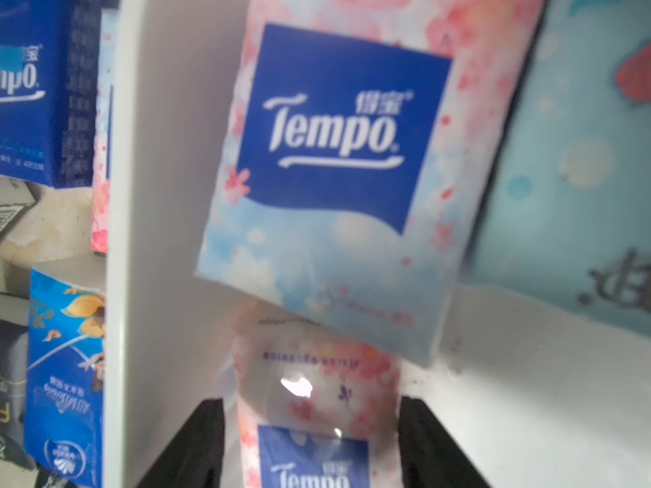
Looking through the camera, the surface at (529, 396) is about 12.2cm away.
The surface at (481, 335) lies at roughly 12.2cm from the camera.
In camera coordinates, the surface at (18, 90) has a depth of 10.6cm.
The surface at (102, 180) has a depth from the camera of 11.0cm.
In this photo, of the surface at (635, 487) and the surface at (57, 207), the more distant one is the surface at (57, 207).
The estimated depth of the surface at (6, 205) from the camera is 13.3cm.
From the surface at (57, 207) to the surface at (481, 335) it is 17.6cm.
